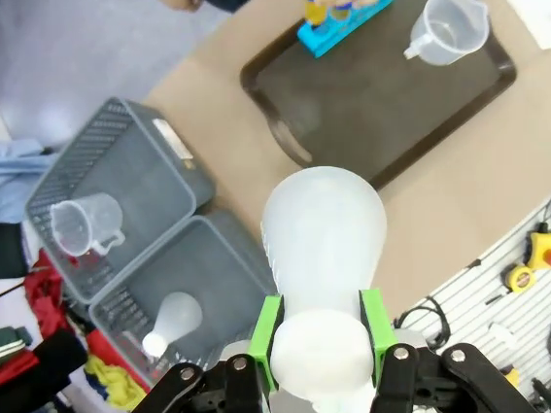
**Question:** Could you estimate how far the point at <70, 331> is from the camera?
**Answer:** approx. 149.6 cm

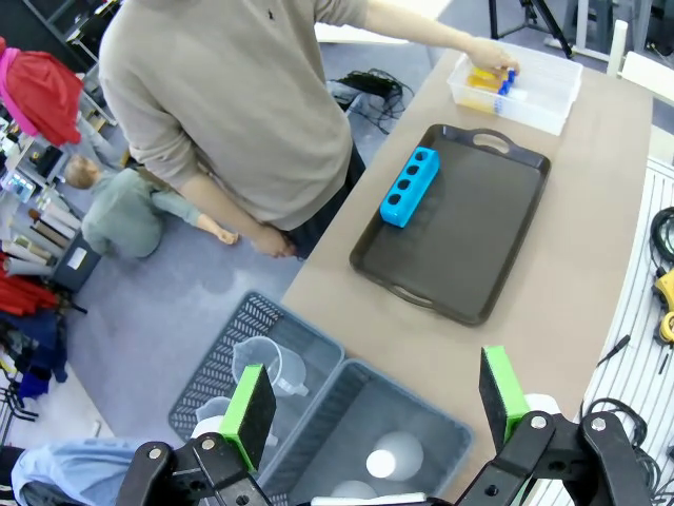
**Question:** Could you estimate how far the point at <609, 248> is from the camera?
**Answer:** approx. 60.3 cm

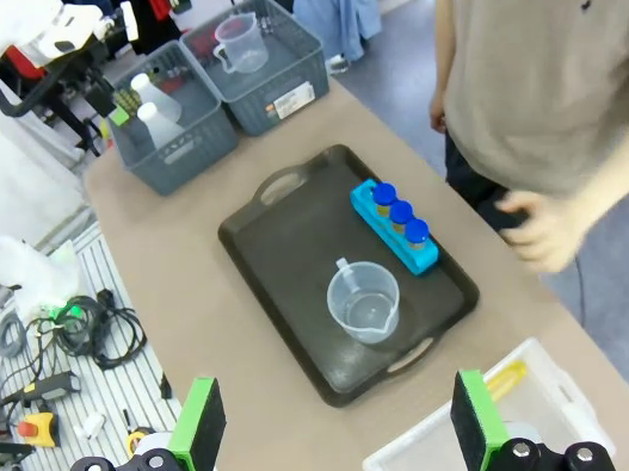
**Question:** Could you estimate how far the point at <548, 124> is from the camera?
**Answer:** approx. 58.0 cm

